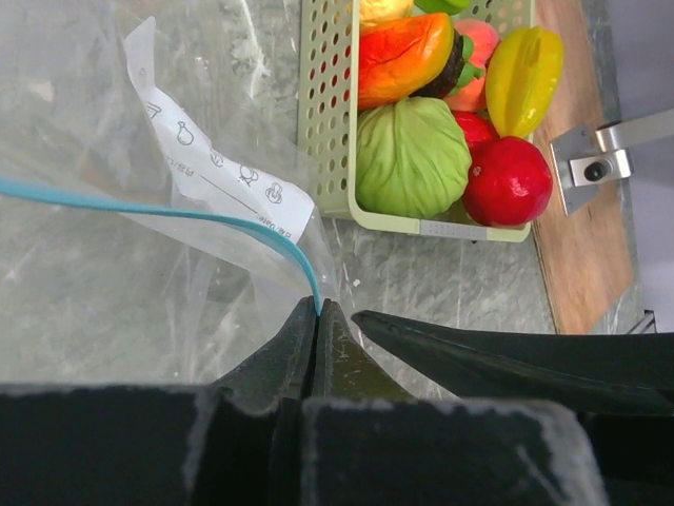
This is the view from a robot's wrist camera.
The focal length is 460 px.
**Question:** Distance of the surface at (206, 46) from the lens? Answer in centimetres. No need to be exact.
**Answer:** 32 centimetres

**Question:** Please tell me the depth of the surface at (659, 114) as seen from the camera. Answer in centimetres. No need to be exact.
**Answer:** 50 centimetres

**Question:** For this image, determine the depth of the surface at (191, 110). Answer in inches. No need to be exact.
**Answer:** 12 inches

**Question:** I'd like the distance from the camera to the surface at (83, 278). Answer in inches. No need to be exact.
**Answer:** 11 inches

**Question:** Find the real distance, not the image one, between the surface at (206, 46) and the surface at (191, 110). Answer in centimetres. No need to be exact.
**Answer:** 5 centimetres

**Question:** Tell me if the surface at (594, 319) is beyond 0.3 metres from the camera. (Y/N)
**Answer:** Y

